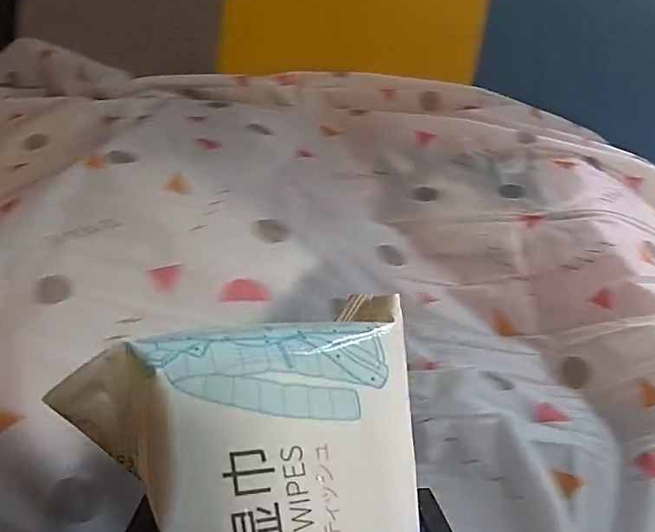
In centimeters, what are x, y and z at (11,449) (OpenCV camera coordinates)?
(-20.4, 11.2, 28.4)

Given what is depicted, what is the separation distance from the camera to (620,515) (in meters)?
0.321

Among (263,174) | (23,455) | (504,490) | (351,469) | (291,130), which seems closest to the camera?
(351,469)

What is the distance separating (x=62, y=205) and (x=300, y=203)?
0.228 metres

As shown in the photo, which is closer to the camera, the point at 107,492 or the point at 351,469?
the point at 351,469

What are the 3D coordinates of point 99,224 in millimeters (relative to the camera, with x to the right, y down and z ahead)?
(-194, -40, 428)

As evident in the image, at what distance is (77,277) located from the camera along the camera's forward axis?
0.387 metres

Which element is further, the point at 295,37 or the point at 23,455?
the point at 295,37

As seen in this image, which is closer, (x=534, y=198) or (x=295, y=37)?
(x=534, y=198)

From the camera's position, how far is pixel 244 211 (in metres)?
0.483

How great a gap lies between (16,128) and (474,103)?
0.624m

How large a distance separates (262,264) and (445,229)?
226 mm

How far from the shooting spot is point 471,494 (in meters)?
0.328

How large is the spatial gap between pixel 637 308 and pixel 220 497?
0.482 m

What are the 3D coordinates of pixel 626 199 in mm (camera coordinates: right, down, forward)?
(370, -97, 583)

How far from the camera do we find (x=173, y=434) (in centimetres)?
8.0

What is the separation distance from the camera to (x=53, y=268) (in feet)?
1.272

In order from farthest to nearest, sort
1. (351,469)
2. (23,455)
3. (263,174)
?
(263,174) → (23,455) → (351,469)

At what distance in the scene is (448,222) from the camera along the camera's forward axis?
57.7 cm

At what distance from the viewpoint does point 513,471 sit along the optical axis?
334 mm

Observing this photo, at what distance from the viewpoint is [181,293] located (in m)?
0.406

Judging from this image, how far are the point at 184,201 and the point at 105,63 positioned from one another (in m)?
0.462

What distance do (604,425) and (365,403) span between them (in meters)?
0.400
